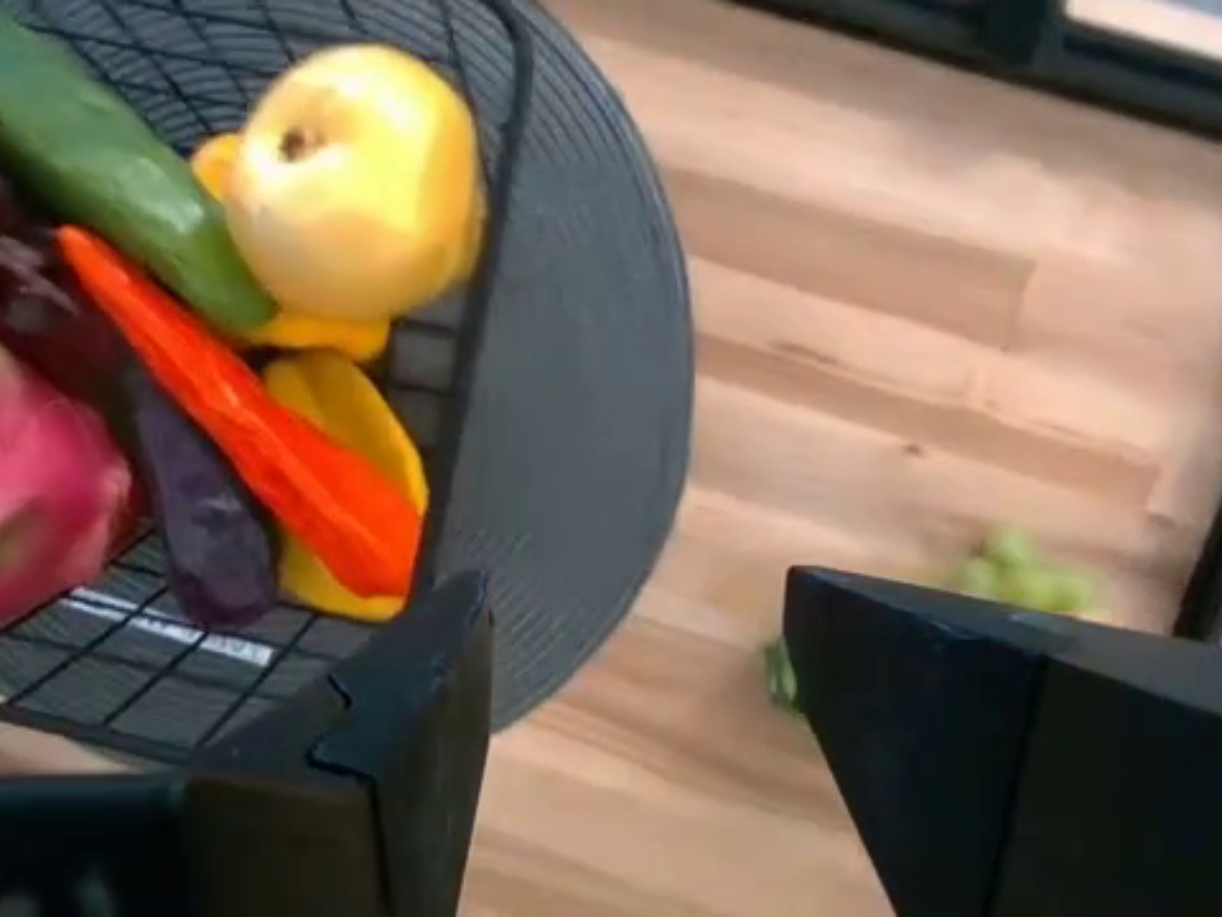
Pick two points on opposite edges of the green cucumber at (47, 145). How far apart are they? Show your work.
True span ~ 3.7 cm
Edge pixels: (21, 181), (96, 81)
Span in pixels = sqrt((96 - 21)**2 + (181 - 81)**2) = 125 px
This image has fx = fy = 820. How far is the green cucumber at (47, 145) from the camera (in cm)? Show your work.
Distance from the camera = focal length * true span / span in pixels = 820 * 3.7 / 125 = 24.3 cm
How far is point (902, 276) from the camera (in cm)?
33.1
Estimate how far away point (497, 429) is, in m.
0.345
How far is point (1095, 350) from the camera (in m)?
0.329
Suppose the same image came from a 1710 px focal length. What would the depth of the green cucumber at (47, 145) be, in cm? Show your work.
Distance from the camera = focal length * true span / span in pixels = 1710 * 3.7 / 125 = 50.6 cm
